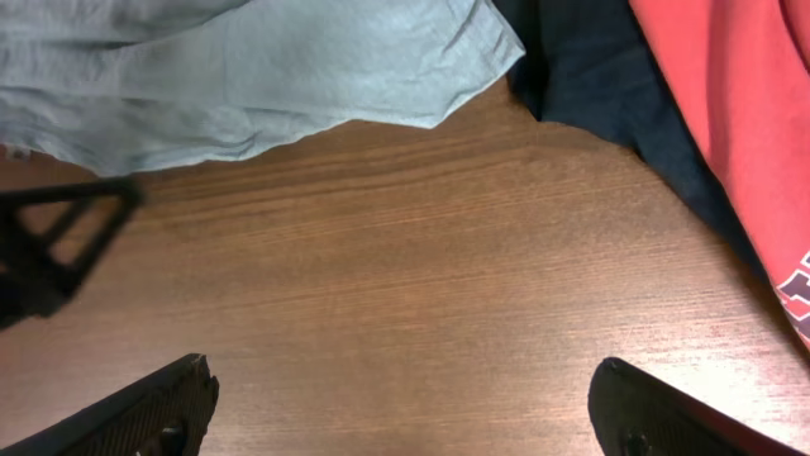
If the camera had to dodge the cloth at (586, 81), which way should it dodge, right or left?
Left.
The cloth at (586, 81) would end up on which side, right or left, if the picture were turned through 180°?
Left.
